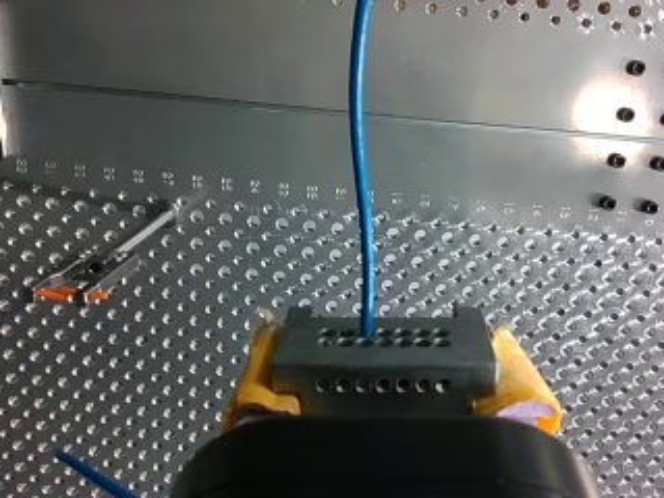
Distance of the spot at 220,395 from the lens?
a. 252 mm
b. 492 mm
c. 959 mm
-> b.
What's the camera depth reading for the spot at 17,407?
a. 976 mm
b. 503 mm
-> b.
How far does the spot at 592,148 lie from the point of view of this shot?
a. 641 mm
b. 420 mm
c. 276 mm
-> b.
How far into the scene is the spot at 577,206, counting from the camera?
a. 202 mm
b. 923 mm
c. 432 mm
d. 1970 mm
-> c.
depth of the spot at 73,52
a. 424 mm
b. 594 mm
-> a.
